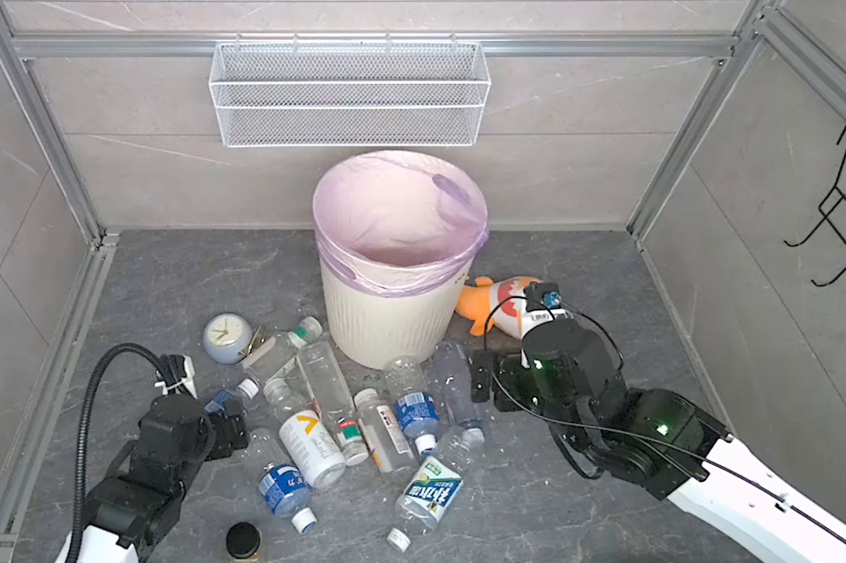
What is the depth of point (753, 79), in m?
0.94
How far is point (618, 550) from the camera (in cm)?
82.8
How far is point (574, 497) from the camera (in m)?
0.87
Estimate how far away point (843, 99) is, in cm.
74.2
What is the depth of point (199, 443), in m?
0.65
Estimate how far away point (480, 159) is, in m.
1.13
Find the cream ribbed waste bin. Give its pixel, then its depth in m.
(369, 328), 0.909 m
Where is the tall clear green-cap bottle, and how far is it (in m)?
(318, 364), 1.010 m
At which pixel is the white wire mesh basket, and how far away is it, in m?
(440, 105), 0.893 m
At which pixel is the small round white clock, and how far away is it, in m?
(226, 334), 1.010 m
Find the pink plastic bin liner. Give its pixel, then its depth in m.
(389, 224), 1.015 m
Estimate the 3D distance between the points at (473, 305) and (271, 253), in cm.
42.5
